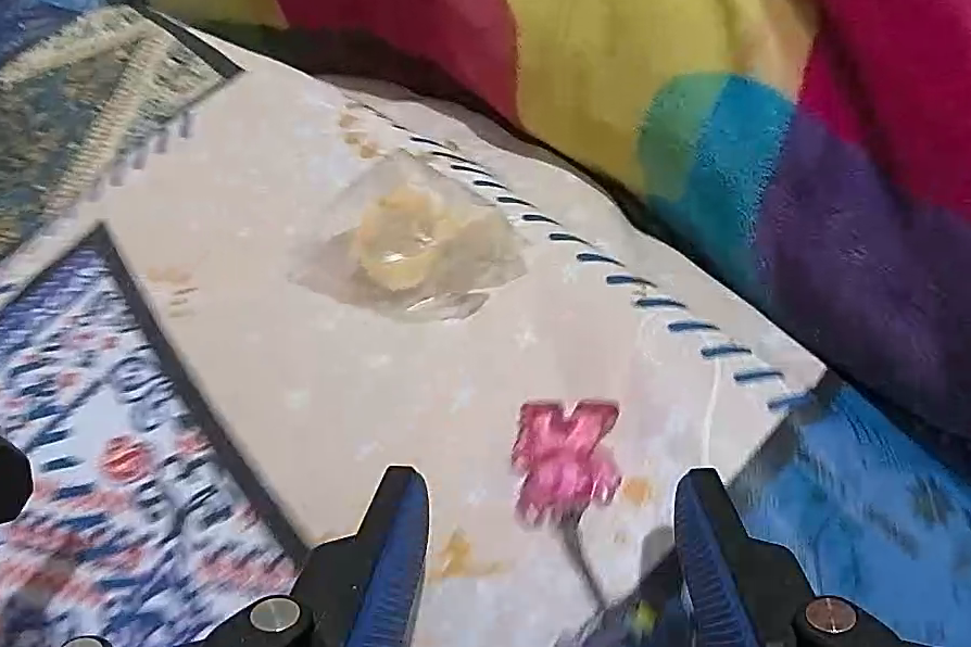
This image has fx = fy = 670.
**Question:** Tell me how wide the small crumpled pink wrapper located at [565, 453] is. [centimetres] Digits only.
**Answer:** 2.2

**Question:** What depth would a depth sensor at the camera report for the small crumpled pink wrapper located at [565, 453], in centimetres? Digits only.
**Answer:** 14.2

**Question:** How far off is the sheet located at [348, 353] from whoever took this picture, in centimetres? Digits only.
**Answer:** 15.8

